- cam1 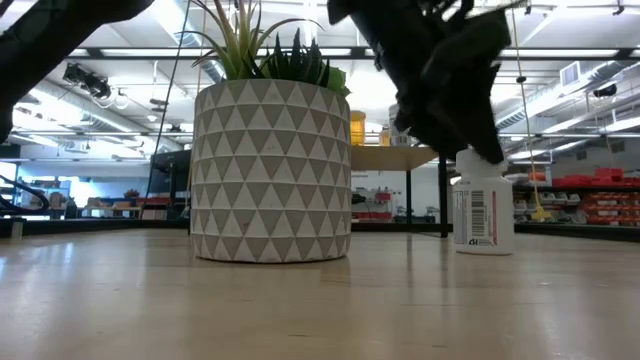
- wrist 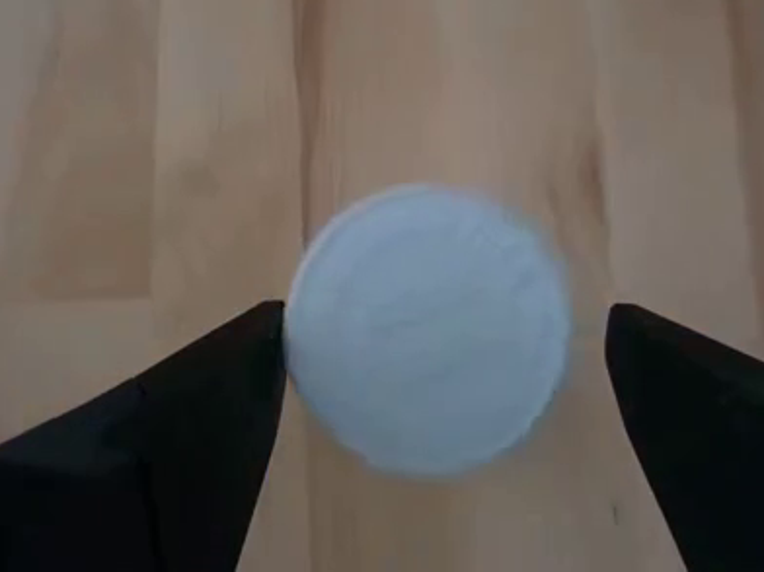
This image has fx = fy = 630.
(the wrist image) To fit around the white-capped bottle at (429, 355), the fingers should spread 45 mm.
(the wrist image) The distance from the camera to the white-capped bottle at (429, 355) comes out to 99 mm.
